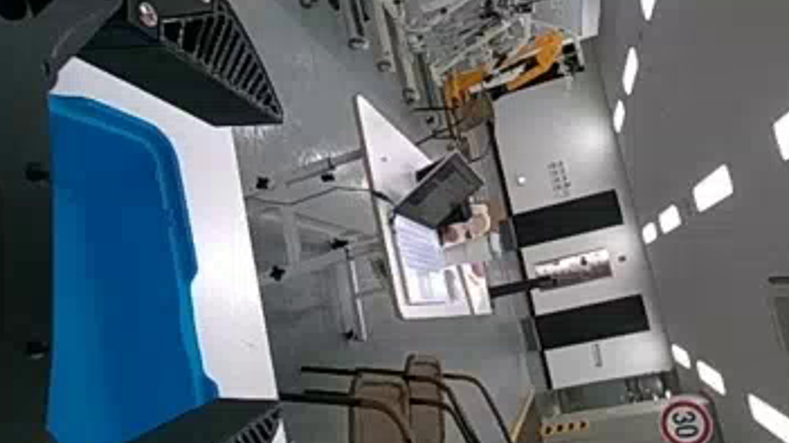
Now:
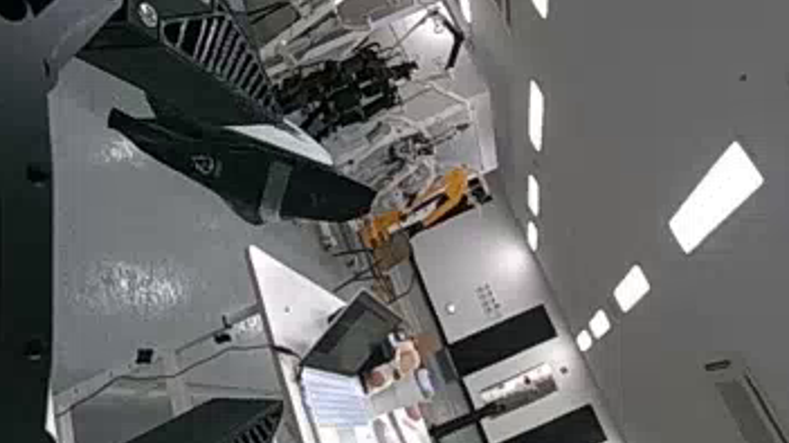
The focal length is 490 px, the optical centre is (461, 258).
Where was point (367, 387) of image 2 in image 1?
[443, 241]
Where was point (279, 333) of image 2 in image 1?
[379, 181]
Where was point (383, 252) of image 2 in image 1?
[463, 113]
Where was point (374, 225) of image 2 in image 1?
[456, 83]
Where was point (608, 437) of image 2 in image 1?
[651, 327]
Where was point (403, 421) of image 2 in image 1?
[468, 276]
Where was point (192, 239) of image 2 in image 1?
[290, 77]
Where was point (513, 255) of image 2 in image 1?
[595, 134]
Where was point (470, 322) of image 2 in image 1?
[538, 197]
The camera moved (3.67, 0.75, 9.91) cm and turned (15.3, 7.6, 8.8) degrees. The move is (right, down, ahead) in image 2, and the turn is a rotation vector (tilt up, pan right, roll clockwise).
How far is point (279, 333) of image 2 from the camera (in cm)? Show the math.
Match in image 1: (379, 181)
Lens distortion: small
Corrected for the turn = (379, 181) rotated by (-15.3, -7.6, -8.8) degrees = (309, 331)
Disparity in x = 309 - 279 = 30 px
Pixels from centre = 309 - 461 = -152 px
Depth = (focal length * move right - pixels from centre * move ahead) / disparity = (490 * 3.67 - (-152) * 9.91) / 30 = (1798.3 - (-1506.32)) / 30 = 3304.62 / 30 = 110.2 cm
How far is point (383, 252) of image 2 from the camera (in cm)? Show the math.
Match in image 1: (463, 113)
Lens distortion: small
Corrected for the turn = (463, 113) rotated by (-15.3, -7.6, -8.8) degrees = (387, 253)
Disparity in x = 387 - 383 = 4 px, too small to triangulate
Depth by eye ~ 468.5 cm
